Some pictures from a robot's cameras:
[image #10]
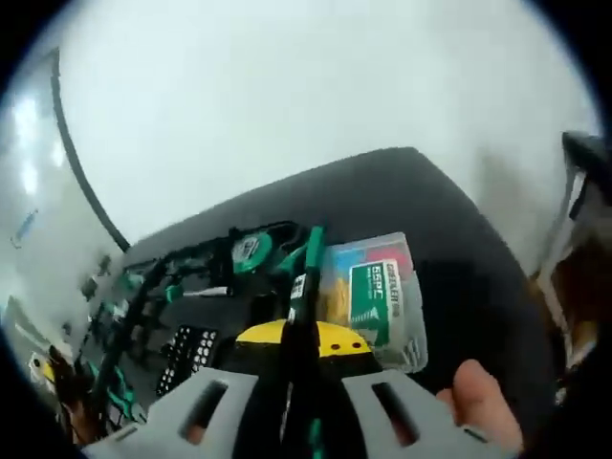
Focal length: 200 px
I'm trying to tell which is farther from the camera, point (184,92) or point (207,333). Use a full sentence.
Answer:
When point (184,92) and point (207,333) are compared by camera distance, the farther is point (184,92).
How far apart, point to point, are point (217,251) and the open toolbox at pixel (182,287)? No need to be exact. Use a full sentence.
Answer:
The distance of point (217,251) from the open toolbox at pixel (182,287) is about 7 centimetres.
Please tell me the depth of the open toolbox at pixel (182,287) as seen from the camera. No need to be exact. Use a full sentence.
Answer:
From where the picture was taken, the open toolbox at pixel (182,287) is about 21 centimetres away.
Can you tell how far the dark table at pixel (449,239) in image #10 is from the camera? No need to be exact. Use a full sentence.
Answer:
Looking through the camera, the dark table at pixel (449,239) in image #10 is about 14 centimetres away.
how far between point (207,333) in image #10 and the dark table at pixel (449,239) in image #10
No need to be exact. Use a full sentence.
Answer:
The dark table at pixel (449,239) in image #10 lies at a distance from point (207,333) in image #10 of about 22 centimetres.
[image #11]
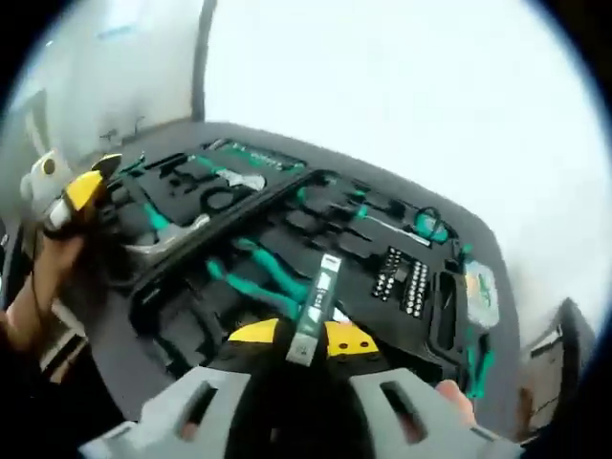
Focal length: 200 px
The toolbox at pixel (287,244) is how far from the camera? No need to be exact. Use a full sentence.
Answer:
From the lens, the toolbox at pixel (287,244) is about 21 centimetres away.
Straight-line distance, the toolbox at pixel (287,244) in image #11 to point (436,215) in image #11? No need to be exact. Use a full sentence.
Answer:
Point (436,215) in image #11 lies at a distance from the toolbox at pixel (287,244) in image #11 of about 23 centimetres.
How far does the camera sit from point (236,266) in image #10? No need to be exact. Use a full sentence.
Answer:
Point (236,266) in image #10 lies at roughly 19 centimetres from the camera.
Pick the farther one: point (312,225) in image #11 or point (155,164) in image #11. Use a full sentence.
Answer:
Depth comparison of point (312,225) in image #11 and point (155,164) in image #11: the farther is point (155,164) in image #11.
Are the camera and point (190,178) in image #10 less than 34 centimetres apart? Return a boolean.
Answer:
false
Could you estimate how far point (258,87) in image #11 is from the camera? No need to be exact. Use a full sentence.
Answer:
The image puts point (258,87) in image #11 at a depth of 59 centimetres.
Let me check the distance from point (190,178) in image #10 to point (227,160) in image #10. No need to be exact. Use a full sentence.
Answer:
A string stretched from point (190,178) in image #10 to point (227,160) in image #10 would measure 14 centimetres.
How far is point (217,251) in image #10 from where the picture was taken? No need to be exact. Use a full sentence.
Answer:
The camera's distance to point (217,251) in image #10 comes out to 24 centimetres.
